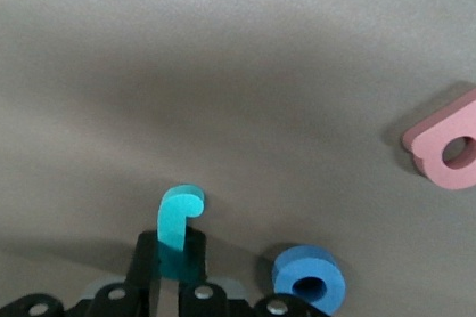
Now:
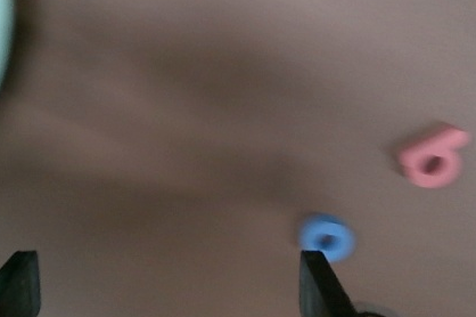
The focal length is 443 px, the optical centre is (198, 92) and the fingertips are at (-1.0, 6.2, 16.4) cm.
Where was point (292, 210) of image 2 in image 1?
[256, 242]
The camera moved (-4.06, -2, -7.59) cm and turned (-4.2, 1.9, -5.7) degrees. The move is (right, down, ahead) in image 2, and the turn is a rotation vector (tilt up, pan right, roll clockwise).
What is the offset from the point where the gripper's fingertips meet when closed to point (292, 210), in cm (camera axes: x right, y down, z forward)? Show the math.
In image 1: (256, 242)
Lens distortion: small
With the camera's turn undone = (256, 242) rotated by (4.2, -1.9, 5.7) degrees = (227, 210)
Shift in x = 227 - 292 = -65 px
Pixels from centre = 227 - 198 = 29 px
Depth = (focal length × move right - pixels from centre × move ahead) / shift = (443 × (-4.06) - 29 × (-7.59)) / (-65) = (-1798.58 - (-220.11)) / (-65) = -1578.47 / (-65) = 24.3 cm
Right of the camera = (x - centre x) × depth / focal length = (292 - 198) × 24.3 / 443 = 5.2 cm
Down from the camera = (y - centre y) × depth / focal length = (210 - 92) × 24.3 / 443 = 6.5 cm
From the fingertips = (right, down, depth) - fingertips = (5.2, 6.5, 24.3) - (-1.0, 6.2, 16.4) = (6.2, 0.3, 7.9) cm
Between the fingers? no
